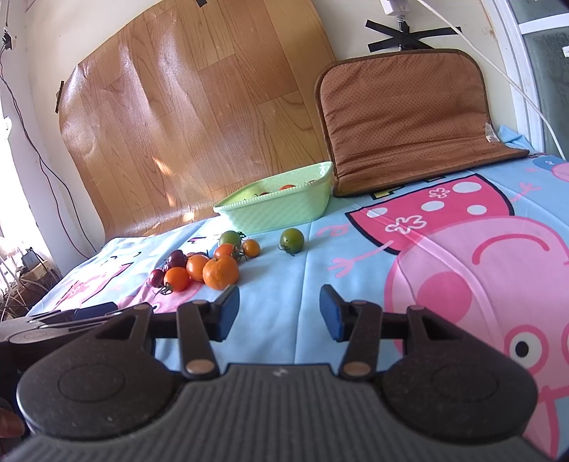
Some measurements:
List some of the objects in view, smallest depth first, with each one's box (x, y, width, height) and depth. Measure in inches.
- orange tomato: [203, 255, 36, 35]; 10.0 in
- green tomato: [280, 228, 24, 27]; 10.8 in
- orange tomato: [164, 267, 26, 25]; 11.1 in
- orange tomato: [186, 254, 23, 27]; 11.3 in
- orange tomato: [214, 243, 24, 14]; 11.9 in
- dark purple tomato: [167, 249, 20, 19]; 11.9 in
- orange tomato: [242, 239, 19, 19]; 12.0 in
- dark purple tomato: [148, 269, 17, 19]; 12.3 in
- light green plastic basket: [213, 162, 119, 72]; 13.0 in
- green tomato: [218, 231, 26, 17]; 13.3 in
- black tripod: [366, 17, 90, 36]; 15.1 in
- brown fabric cushion: [316, 49, 212, 147]; 17.7 in

